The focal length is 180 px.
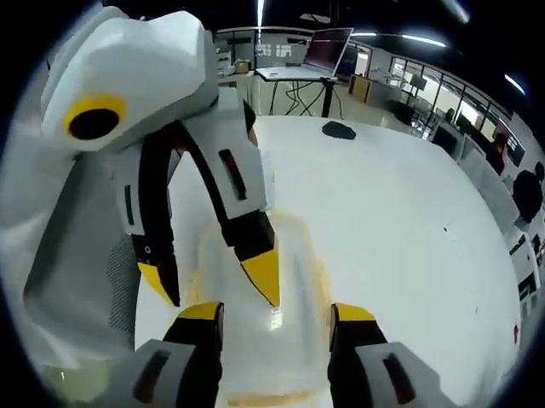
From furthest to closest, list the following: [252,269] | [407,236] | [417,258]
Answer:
[407,236] > [417,258] > [252,269]

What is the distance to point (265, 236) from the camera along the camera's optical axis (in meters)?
0.096

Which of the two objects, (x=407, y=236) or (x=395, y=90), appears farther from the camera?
(x=395, y=90)

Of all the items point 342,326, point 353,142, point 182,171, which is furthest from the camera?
point 353,142

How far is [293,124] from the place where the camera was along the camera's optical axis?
0.501m

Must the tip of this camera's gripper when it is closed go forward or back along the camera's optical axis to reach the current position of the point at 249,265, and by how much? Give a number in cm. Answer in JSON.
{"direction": "back", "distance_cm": 2.8}

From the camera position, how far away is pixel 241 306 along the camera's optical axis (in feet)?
0.635

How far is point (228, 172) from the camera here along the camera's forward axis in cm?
8.6

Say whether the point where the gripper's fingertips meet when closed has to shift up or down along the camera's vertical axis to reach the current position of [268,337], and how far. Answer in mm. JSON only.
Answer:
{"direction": "down", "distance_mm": 83}

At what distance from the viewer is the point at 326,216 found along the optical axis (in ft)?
0.918

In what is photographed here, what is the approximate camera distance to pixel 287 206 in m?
0.292

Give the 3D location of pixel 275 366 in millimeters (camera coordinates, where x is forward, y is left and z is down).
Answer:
(148, -2, 169)

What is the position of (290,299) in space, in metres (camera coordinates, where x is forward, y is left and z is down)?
(0.200, -0.021, 0.101)

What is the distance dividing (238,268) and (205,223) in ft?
0.307

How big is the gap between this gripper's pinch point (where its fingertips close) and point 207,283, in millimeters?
130

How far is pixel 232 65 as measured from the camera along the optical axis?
144.5 cm

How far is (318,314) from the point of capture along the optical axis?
18.7cm

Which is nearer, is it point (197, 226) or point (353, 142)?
point (197, 226)

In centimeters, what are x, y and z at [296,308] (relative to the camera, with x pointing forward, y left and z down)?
(19.3, -2.8, 11.1)

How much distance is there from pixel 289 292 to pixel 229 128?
0.192 m

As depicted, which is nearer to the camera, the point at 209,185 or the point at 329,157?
the point at 209,185

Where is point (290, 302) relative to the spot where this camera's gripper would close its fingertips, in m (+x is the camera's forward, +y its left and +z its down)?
(0.071, -0.009, 0.049)

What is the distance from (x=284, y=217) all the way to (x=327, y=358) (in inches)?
8.29

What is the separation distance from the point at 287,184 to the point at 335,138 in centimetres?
25.5

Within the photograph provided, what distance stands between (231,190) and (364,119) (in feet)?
11.488

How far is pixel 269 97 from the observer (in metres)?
2.195

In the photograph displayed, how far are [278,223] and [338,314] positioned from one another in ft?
0.628
